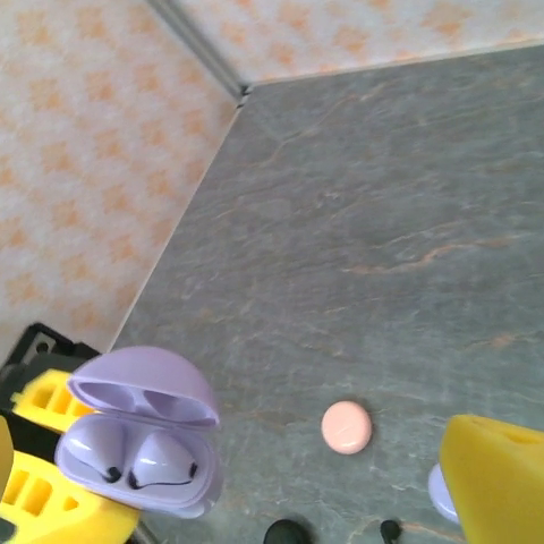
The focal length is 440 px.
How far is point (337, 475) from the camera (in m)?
0.43
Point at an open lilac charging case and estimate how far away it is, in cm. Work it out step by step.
Position in the image: (141, 436)
Edges: (131, 504), (159, 349)
Size in the image = √((159 - 131)² + (504 - 349)²) = 158 px
Real size ≈ 4.3 cm
Depth = focal length × real size / size in the image = 440 × 4.3 / 158 = 12.0 cm
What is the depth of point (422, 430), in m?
0.40
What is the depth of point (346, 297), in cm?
51.1
